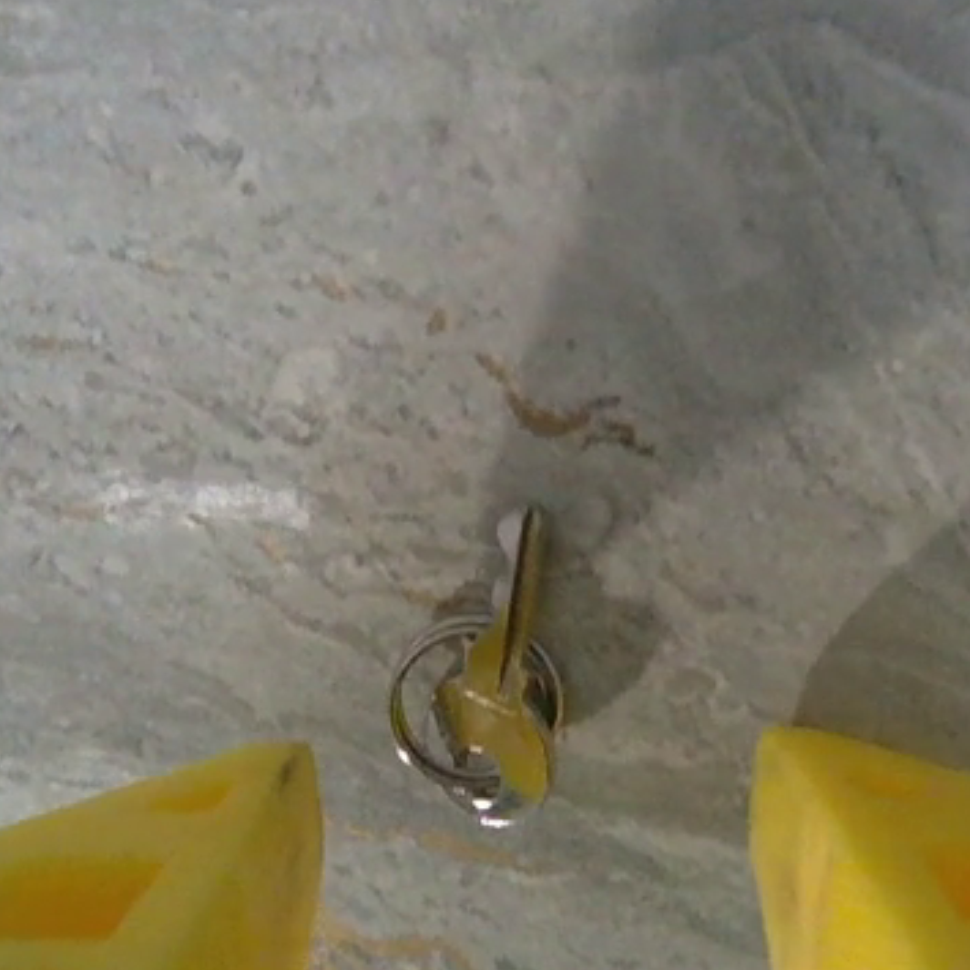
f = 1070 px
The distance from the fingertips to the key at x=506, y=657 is 0.012 m.
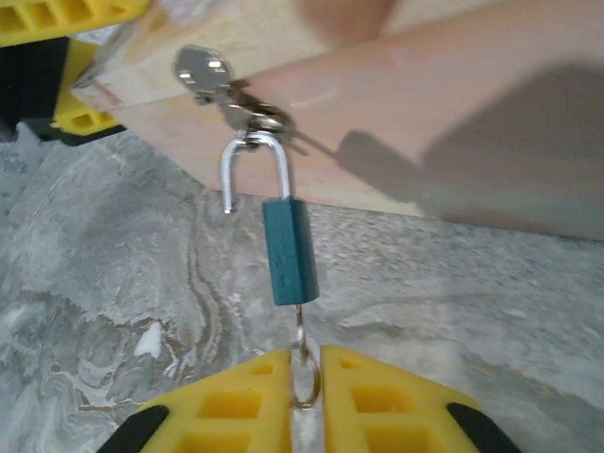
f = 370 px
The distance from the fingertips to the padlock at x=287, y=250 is 0.034 m.
